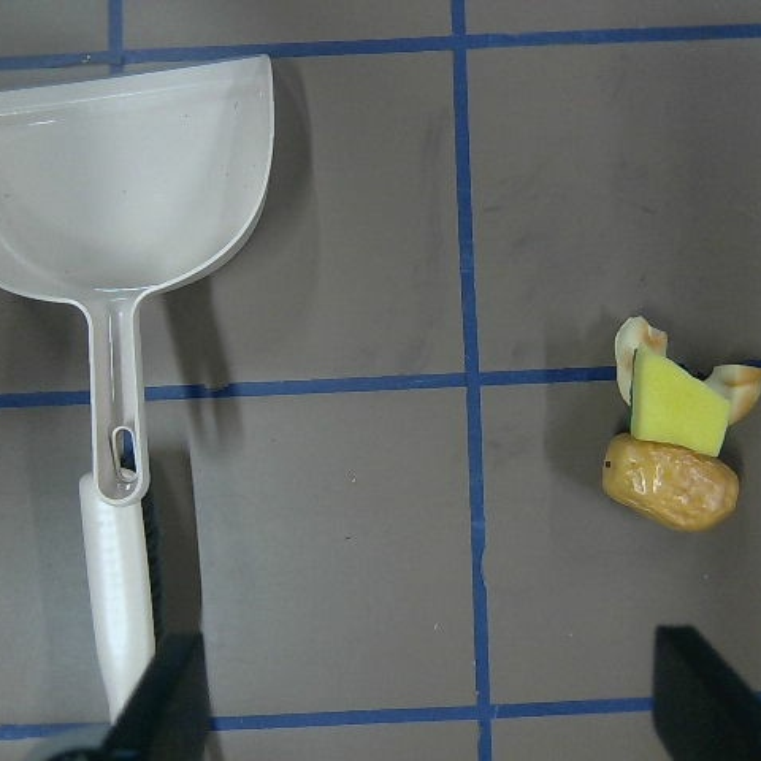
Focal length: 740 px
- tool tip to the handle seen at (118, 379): 33.5 centimeters.
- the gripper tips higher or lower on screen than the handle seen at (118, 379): Lower.
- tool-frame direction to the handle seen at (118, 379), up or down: Up.
